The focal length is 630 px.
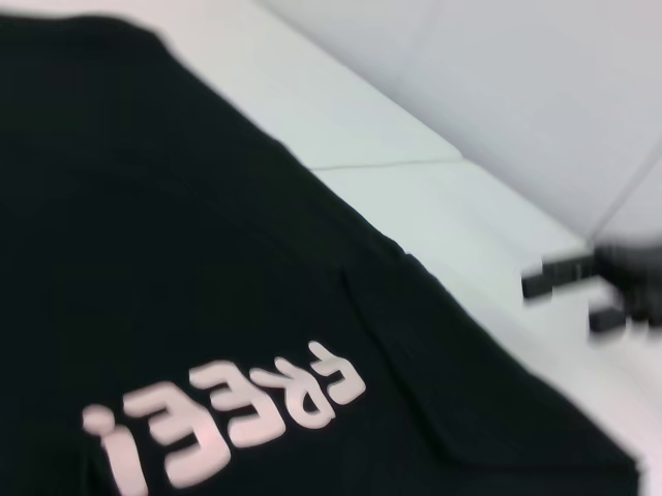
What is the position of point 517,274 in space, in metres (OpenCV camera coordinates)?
(0.205, 0.024, 0.668)

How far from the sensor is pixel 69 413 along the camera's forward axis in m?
0.28

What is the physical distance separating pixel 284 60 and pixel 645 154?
50.2 cm

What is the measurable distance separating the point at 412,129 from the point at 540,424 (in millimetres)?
563

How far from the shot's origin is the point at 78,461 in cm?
25.9

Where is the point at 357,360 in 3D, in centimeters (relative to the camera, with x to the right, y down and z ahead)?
(2.2, 7.0, 40.9)

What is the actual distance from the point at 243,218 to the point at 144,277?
12.5 cm

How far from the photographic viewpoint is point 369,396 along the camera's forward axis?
1.262 feet

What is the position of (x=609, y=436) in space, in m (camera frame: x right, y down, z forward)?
(0.216, 0.140, 0.481)

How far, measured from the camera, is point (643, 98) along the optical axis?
0.82 m

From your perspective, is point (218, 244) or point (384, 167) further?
point (384, 167)

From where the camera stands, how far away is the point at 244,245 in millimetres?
455

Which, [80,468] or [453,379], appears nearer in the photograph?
[80,468]

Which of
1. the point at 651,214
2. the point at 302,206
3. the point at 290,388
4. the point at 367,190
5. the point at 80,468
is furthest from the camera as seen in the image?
the point at 651,214

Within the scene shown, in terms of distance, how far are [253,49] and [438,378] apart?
59.5 centimetres

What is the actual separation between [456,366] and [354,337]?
8.6 cm

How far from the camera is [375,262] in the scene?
0.52m

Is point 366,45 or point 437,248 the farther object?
point 366,45

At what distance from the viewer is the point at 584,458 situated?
1.456 feet

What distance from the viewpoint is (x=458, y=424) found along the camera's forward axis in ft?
1.33

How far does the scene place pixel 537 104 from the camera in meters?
0.90

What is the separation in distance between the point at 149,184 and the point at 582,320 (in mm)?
451

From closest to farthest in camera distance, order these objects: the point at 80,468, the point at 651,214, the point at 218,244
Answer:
1. the point at 80,468
2. the point at 218,244
3. the point at 651,214
